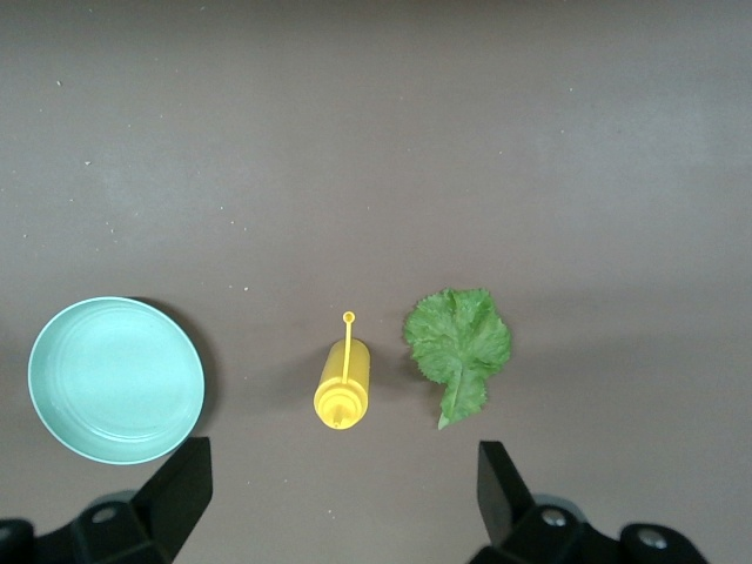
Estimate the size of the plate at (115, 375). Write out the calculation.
Physical size ≈ 19.7 cm
Edge pixels: (28, 380), (203, 380)
Size in the image = 203 - 28 = 175 px
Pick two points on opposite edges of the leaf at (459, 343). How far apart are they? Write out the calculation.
Physical size ≈ 14.6 cm
Edge pixels: (440, 291), (483, 404)
Size in the image = √((483 - 440)² + (404 - 291)²) = 121 px
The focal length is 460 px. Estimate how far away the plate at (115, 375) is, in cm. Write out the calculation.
Distance from the camera = focal length · physical size / size in the image = 460 · 19.7 / 175 = 51.8 cm
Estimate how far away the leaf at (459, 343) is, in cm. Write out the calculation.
Distance from the camera = focal length · physical size / size in the image = 460 · 14.6 / 121 = 55.5 cm
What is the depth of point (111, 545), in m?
0.093
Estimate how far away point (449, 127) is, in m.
0.504
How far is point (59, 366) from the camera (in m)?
0.525
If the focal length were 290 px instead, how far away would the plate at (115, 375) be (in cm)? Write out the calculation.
Distance from the camera = focal length · physical size / size in the image = 290 · 19.7 / 175 = 32.6 cm
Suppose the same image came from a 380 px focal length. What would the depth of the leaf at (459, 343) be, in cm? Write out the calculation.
Distance from the camera = focal length · physical size / size in the image = 380 · 14.6 / 121 = 45.9 cm
